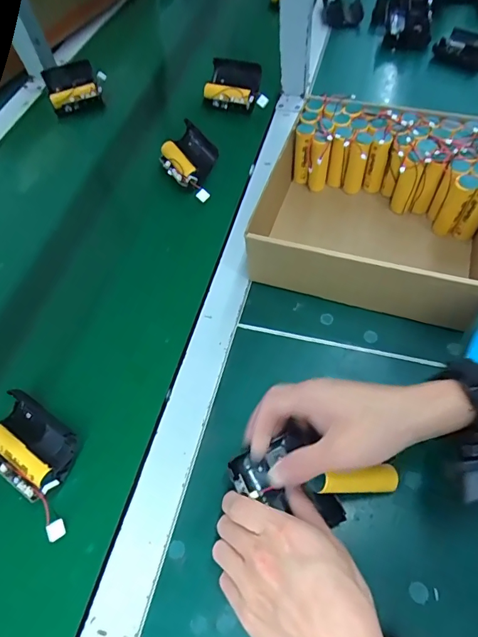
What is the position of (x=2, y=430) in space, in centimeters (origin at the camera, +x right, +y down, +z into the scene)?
(-21.1, 10.0, 36.7)

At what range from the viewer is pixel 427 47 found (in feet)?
2.165

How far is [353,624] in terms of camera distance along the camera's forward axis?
0.238 m

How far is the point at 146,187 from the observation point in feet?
1.932

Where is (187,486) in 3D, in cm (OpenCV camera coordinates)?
(-4.4, 14.3, 35.0)

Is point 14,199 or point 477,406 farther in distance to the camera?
point 14,199

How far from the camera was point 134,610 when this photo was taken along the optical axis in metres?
0.308

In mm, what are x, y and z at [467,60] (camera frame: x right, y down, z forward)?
(356, -402, 644)

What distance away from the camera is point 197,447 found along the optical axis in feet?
1.204

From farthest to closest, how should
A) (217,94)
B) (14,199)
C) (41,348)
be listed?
(14,199) > (217,94) > (41,348)

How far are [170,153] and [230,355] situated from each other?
1.005 ft

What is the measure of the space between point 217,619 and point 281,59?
2.205 feet

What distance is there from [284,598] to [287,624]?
1.3 cm

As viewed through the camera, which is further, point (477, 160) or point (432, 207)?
point (432, 207)

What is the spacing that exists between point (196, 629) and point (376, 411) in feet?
0.677

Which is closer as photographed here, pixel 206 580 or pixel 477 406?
pixel 477 406

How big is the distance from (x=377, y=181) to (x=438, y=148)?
76 mm

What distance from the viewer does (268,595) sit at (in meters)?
0.262

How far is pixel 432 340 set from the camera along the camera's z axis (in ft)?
1.329

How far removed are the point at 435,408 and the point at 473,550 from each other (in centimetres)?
12.8

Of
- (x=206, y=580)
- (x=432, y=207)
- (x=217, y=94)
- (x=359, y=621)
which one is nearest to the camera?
(x=359, y=621)

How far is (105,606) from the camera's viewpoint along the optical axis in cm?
31.1

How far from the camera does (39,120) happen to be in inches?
27.53
